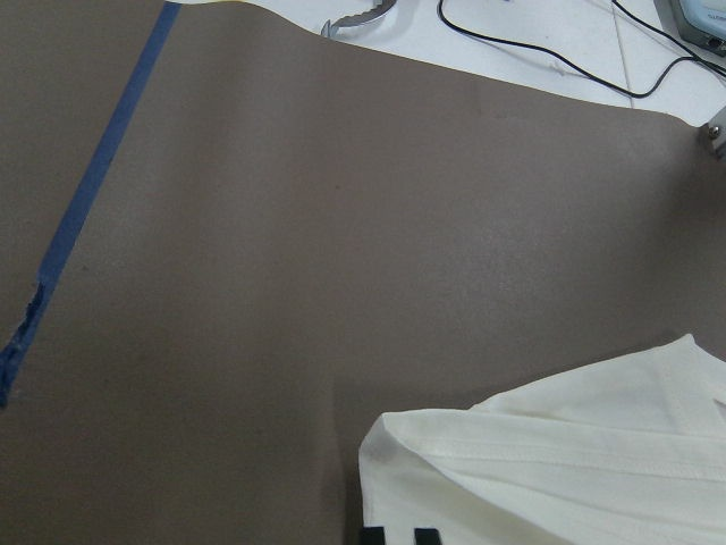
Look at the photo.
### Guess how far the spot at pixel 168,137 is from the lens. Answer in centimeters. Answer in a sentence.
I'd say 28.2cm.

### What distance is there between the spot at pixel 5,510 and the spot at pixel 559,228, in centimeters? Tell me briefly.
About 29.2cm apart.

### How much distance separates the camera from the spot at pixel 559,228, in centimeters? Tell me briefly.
Depth: 30.5cm.

